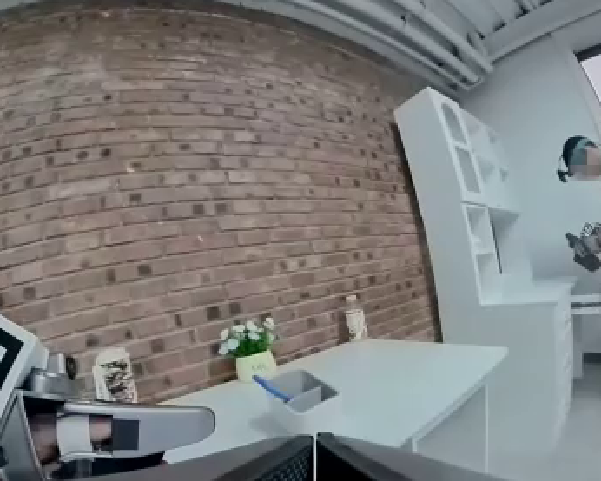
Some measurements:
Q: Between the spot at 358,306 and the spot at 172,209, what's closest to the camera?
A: spot at 172,209
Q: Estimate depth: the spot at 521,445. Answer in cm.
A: 75.5
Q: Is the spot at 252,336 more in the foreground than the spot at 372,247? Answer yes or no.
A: Yes.
